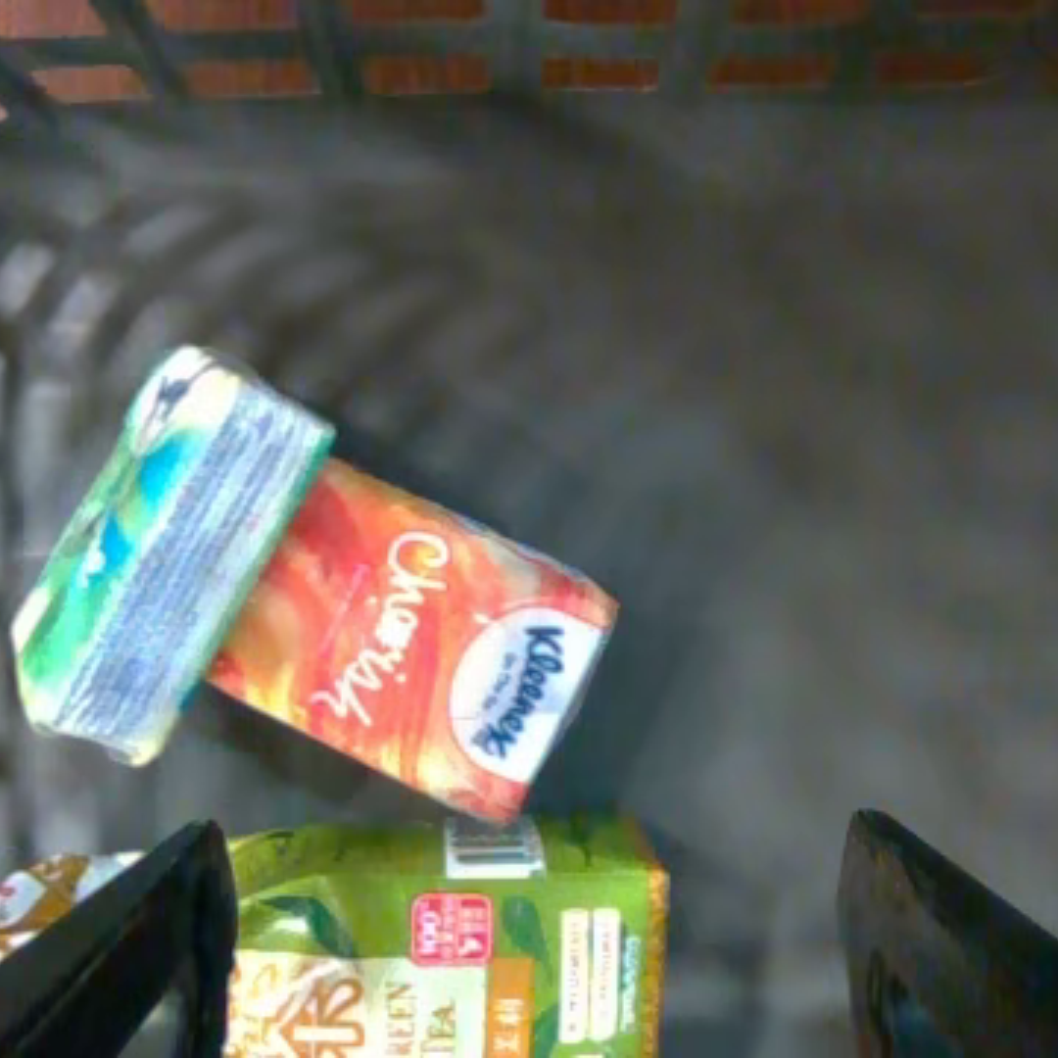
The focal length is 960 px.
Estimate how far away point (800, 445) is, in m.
0.227
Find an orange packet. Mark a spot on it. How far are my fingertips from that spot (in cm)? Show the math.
Where the fingertips would meet: pixel (535, 869), depth ≈ 9.5 cm
Orange packet: pixel (418, 633), depth ≈ 19.6 cm
Ahead = object depth − fingertip depth = 19.6 − 9.5 = 10.1 cm
Right of the fingertips ≈ -2.5 cm
Down from the fingertips ≈ -1.3 cm
Total distance = √(ahead² + right² + down²) = √(10.1² + (-2.5)² + (-1.3)²) = 10.5 cm
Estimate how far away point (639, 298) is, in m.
0.225
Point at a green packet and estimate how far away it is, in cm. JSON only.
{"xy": [459, 938], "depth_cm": 17.6}
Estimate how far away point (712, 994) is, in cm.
22.3
